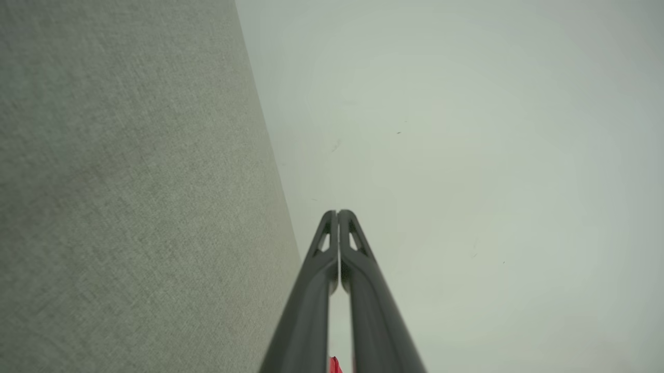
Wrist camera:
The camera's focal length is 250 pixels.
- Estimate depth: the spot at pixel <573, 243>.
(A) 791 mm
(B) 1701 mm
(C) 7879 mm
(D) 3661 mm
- (A) 791 mm
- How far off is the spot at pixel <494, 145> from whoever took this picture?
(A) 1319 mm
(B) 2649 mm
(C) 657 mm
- (C) 657 mm
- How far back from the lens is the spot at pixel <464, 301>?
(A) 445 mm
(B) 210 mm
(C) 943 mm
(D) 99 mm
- (C) 943 mm
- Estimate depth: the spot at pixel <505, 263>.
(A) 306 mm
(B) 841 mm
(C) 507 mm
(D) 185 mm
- (B) 841 mm
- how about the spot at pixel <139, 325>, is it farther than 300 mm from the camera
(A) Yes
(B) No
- (B) No
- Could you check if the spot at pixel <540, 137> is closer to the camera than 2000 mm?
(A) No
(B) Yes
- (B) Yes
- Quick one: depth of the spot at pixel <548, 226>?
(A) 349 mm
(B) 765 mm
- (B) 765 mm
